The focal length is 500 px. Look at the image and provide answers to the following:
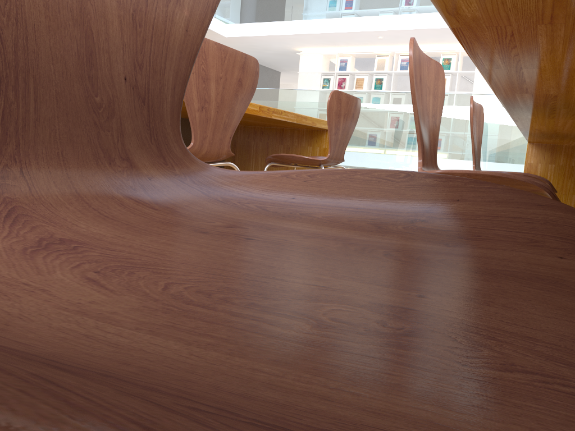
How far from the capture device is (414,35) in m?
7.61

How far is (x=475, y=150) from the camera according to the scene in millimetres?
2087

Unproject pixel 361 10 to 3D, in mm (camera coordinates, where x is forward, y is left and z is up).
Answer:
(7728, -1155, 3185)

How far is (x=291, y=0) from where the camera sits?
827cm

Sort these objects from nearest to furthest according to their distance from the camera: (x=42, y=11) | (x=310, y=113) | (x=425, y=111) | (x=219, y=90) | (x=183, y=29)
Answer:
1. (x=42, y=11)
2. (x=183, y=29)
3. (x=425, y=111)
4. (x=219, y=90)
5. (x=310, y=113)

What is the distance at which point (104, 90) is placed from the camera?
0.97 ft

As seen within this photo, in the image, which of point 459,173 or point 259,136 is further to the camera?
point 259,136

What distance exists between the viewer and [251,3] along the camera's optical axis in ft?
28.3

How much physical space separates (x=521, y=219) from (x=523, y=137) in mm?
2581

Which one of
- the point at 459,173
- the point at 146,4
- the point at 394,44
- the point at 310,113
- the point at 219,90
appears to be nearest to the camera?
the point at 146,4

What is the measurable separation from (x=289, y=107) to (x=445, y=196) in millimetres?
2834

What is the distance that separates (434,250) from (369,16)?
8.02 meters

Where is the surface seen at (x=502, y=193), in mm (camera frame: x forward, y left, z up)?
(339, -146, 15)

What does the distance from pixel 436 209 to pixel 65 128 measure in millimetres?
234

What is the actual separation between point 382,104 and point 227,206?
8.82 feet

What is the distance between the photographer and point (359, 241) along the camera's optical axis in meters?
0.26

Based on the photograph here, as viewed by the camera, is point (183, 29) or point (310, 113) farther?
point (310, 113)

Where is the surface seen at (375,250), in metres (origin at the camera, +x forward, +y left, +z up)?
(0.24, -0.04, -0.02)

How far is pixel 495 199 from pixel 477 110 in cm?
203

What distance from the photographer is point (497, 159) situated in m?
2.66

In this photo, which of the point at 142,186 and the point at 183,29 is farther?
the point at 183,29

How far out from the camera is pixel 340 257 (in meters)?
0.22

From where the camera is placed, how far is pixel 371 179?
0.39 metres
